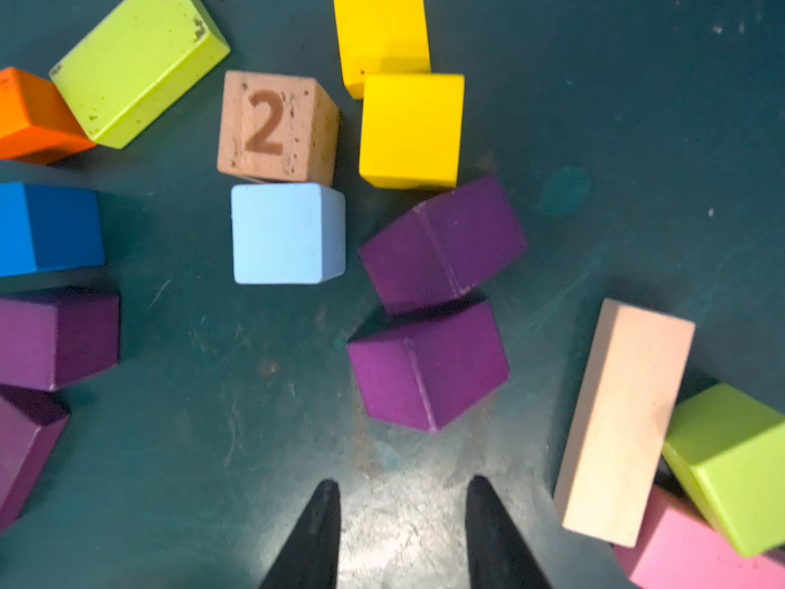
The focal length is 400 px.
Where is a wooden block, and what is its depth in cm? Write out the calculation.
Pixel: (640, 348)
Edge pixels: (590, 535), (650, 311)
Span in pixels = sqrt((650 - 590)**2 + (535 - 311)**2) = 232 px
True span ~ 7.3 cm
Distance = focal length * true span / span in pixels = 400 * 7.3 / 232 = 12.6 cm
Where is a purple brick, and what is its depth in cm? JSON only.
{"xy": [12, 430], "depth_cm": 16.2}
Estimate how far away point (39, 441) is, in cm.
16.5
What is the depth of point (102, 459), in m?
0.174
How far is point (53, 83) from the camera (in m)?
0.147
